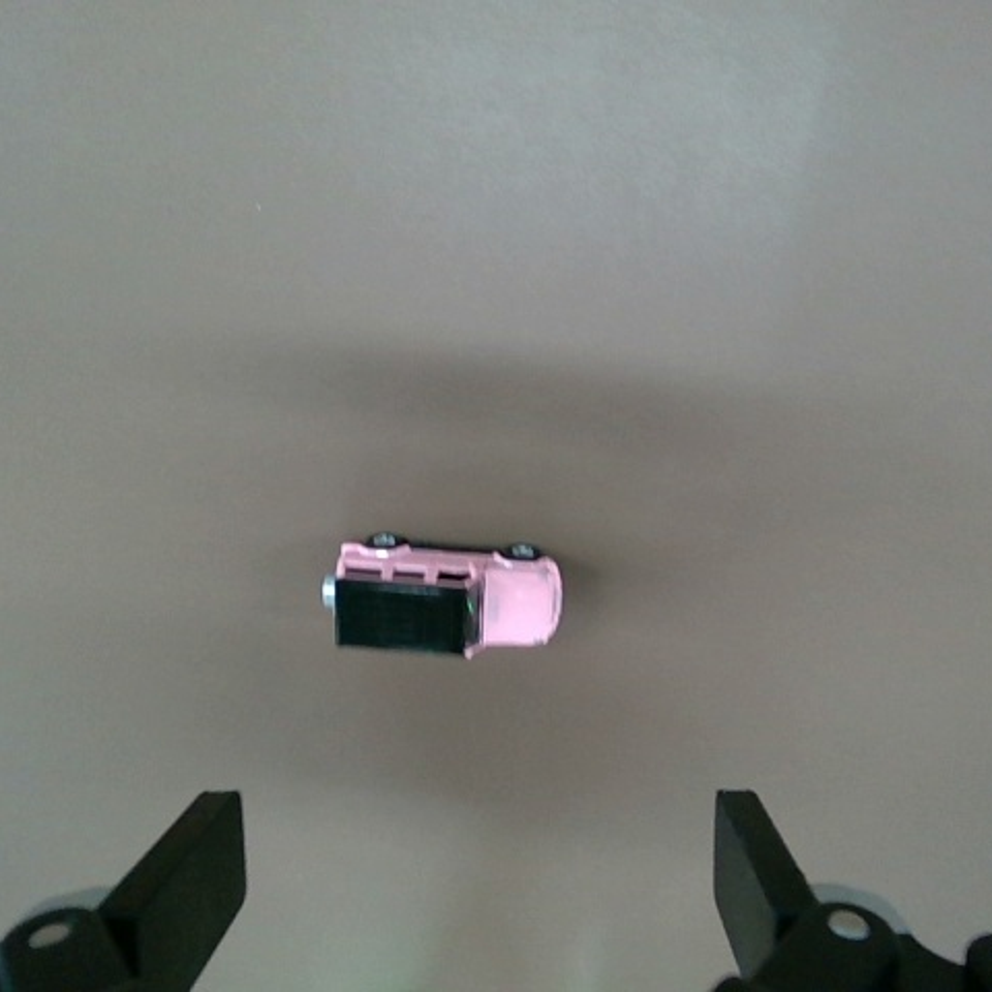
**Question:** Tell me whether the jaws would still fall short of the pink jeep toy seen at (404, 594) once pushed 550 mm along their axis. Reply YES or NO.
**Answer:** NO

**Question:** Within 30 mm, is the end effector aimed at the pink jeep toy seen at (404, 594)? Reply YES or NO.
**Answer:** NO

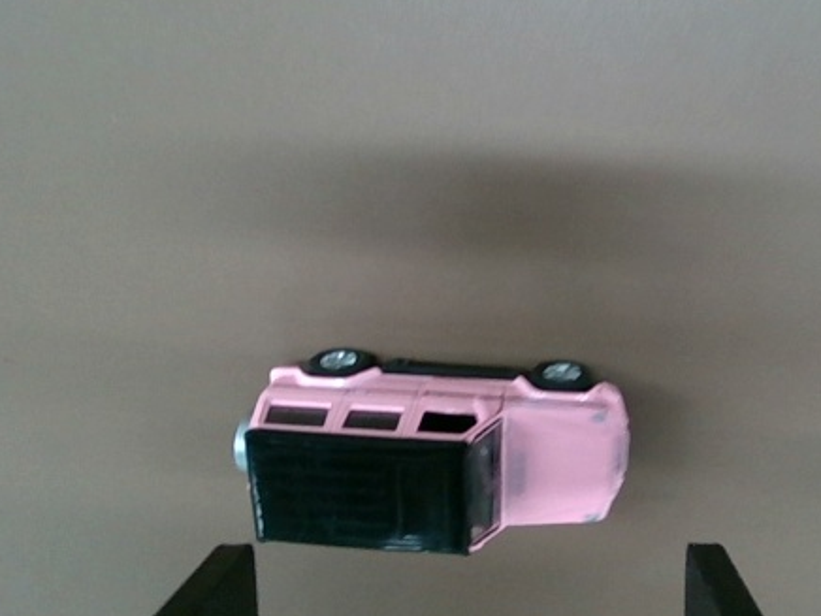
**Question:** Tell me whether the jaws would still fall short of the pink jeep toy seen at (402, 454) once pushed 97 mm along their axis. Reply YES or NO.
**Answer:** NO

